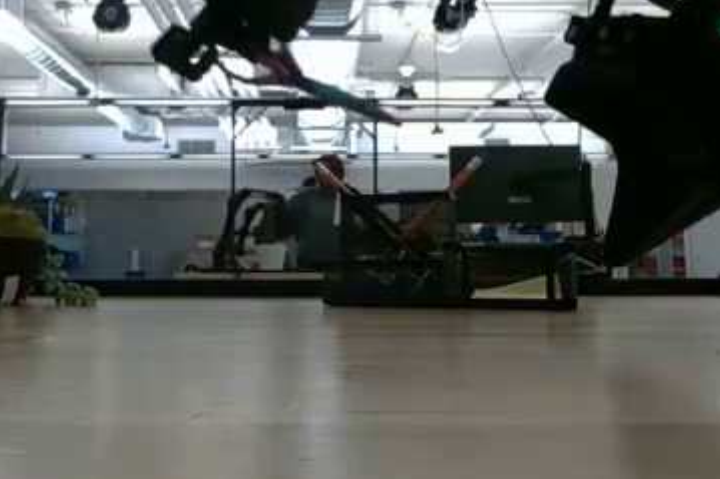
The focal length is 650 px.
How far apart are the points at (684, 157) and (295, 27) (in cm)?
33.8
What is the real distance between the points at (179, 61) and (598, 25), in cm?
33.4
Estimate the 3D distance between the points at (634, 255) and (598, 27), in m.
0.125
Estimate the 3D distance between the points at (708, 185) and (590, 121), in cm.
7.7
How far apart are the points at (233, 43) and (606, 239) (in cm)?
35.8
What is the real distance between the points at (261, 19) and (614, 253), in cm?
33.3
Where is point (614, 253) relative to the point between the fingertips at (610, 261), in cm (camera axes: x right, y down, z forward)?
-0.2, -0.5, -0.9
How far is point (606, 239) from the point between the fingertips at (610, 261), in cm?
1.5
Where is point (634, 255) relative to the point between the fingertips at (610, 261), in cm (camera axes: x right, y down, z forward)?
0.8, -0.5, -1.2
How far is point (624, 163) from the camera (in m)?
0.344
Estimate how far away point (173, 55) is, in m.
0.548
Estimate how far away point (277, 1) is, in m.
0.530
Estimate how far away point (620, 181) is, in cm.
34.7
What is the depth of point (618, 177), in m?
0.348
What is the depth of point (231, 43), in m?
0.582
